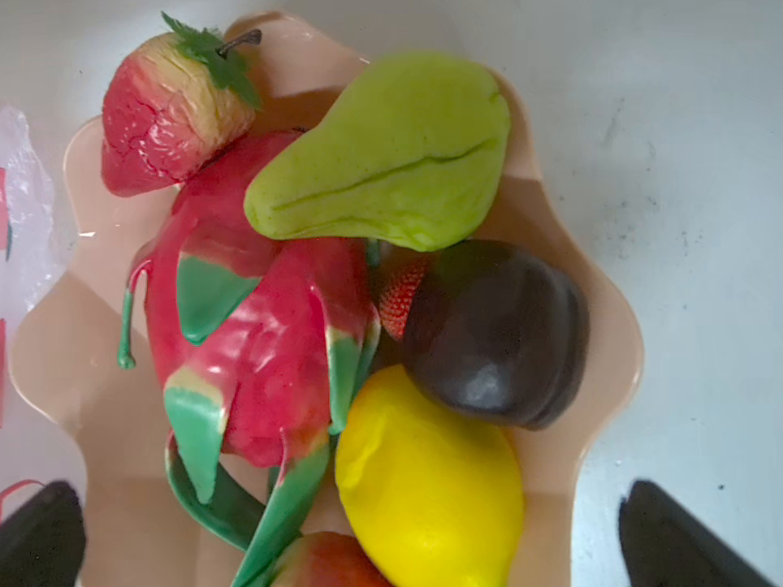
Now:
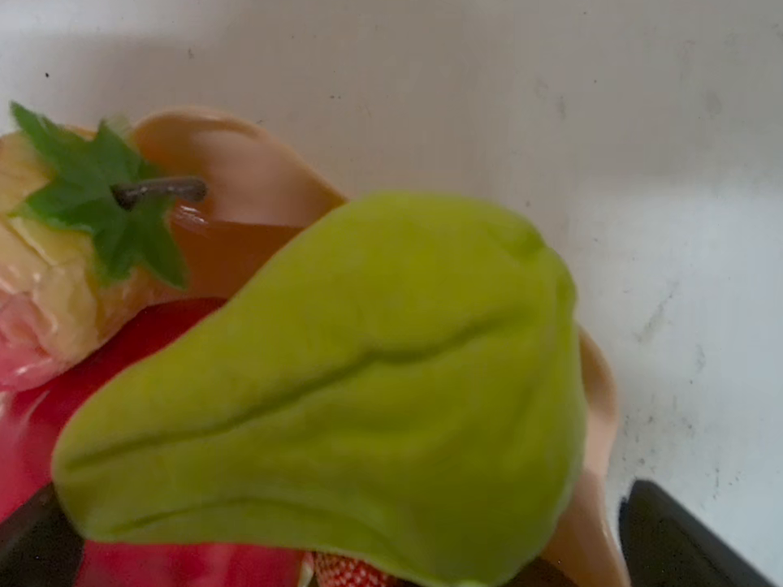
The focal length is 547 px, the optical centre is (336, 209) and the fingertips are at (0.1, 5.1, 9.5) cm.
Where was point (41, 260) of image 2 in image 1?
[185, 73]
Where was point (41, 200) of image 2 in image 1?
[182, 47]
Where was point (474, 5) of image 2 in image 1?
out of view
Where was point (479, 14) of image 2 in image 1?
out of view
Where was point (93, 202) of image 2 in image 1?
[206, 51]
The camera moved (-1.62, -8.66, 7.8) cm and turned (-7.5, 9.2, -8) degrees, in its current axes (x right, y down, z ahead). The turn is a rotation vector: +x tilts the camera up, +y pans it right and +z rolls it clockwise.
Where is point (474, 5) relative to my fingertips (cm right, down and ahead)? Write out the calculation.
In image 1: out of view, so can't triangulate
Depth by eye ≈ 18.1 cm
Right of the camera ≈ 4.6 cm
Down from the camera ≈ -6.3 cm
From the fingertips = (right, down, depth) - fingertips = (4.6, -6.3, 18.1) - (0.1, 5.1, 9.5) = (4.5, -11.4, 8.6) cm
Would closing now pinch that exact spot? no
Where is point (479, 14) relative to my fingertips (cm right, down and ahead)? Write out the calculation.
In image 1: out of view, so can't triangulate
Depth by eye ≈ 18.1 cm
Right of the camera ≈ 4.7 cm
Down from the camera ≈ -6.0 cm
From the fingertips = (right, down, depth) - fingertips = (4.7, -6.0, 18.1) - (0.1, 5.1, 9.5) = (4.6, -11.1, 8.6) cm
Would closing now pinch that exact spot? no
